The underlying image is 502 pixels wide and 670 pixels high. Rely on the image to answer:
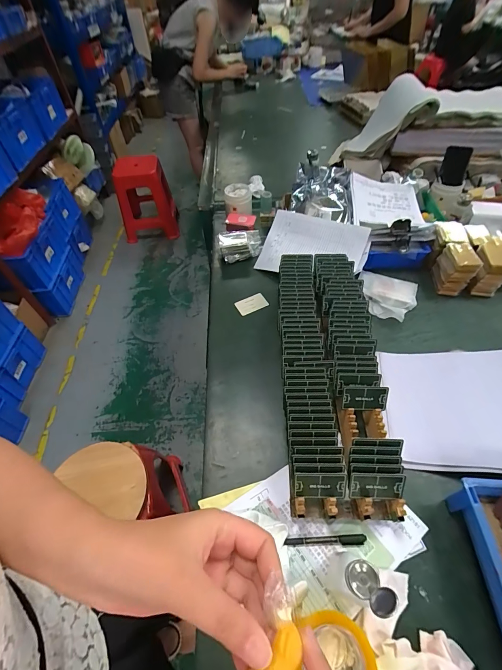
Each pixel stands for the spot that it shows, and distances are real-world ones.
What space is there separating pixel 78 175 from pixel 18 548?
2.55 metres

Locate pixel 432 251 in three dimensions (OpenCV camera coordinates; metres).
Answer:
(0.515, -0.236, 0.863)

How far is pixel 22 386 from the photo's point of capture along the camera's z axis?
1528mm

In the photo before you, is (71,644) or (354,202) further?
(354,202)

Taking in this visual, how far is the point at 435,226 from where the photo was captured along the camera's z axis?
867 millimetres

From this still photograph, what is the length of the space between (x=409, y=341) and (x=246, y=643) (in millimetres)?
736

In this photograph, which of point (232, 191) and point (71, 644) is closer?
point (71, 644)

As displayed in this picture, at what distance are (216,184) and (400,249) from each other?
0.79 m

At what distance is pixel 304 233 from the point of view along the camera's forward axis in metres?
0.95

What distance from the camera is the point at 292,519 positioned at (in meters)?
0.54

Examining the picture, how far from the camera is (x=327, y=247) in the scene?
900 millimetres

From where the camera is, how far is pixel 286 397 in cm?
57.2

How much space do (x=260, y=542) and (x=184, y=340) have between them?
1.61m

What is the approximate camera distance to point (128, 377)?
160.4 cm

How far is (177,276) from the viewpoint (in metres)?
2.12

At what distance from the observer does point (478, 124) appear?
3.395ft

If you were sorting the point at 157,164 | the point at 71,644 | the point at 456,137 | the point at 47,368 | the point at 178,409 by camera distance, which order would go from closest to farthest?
the point at 71,644 < the point at 456,137 < the point at 178,409 < the point at 47,368 < the point at 157,164

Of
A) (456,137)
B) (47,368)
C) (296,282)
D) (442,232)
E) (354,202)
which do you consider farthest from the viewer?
(47,368)

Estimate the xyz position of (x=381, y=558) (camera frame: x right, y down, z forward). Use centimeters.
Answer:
(21.5, 36.7, 50.1)

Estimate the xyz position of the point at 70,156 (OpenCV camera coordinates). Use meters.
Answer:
(-1.319, -1.304, 2.227)

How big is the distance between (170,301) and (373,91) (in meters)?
1.62

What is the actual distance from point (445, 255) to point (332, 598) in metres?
0.82

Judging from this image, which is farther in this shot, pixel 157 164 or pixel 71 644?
pixel 157 164
